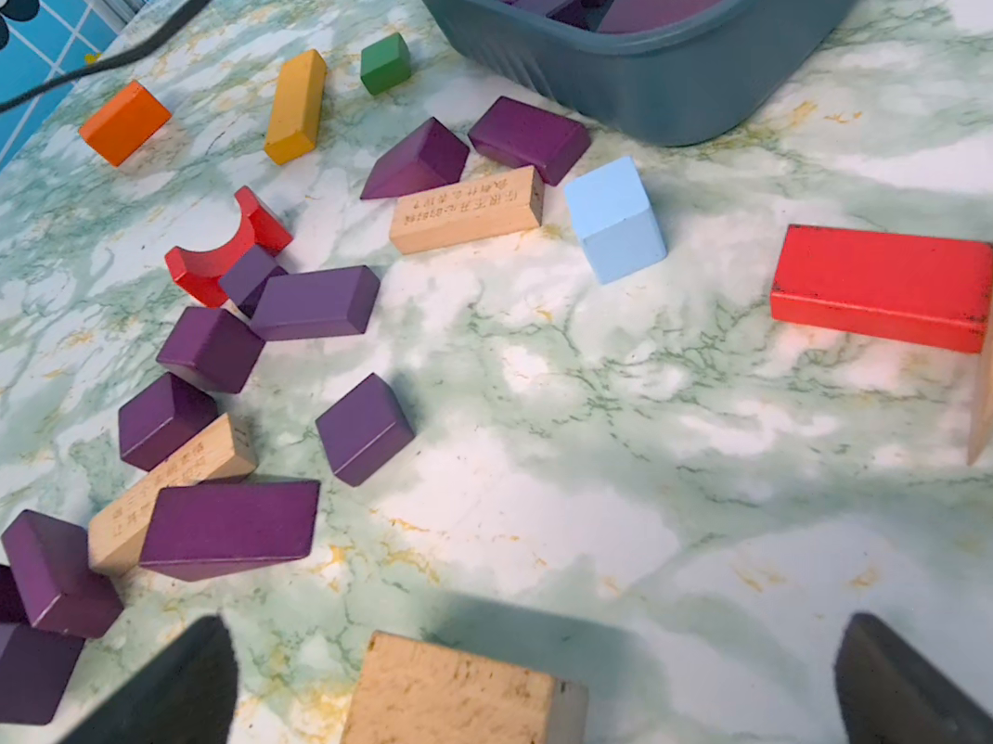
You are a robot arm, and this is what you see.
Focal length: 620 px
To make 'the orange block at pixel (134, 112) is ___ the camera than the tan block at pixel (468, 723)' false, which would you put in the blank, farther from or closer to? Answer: Closer to
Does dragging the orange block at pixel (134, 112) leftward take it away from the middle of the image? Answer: Yes
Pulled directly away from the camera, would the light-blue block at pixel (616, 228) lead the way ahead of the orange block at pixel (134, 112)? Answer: No
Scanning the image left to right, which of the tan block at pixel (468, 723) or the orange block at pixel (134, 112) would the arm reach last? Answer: The tan block
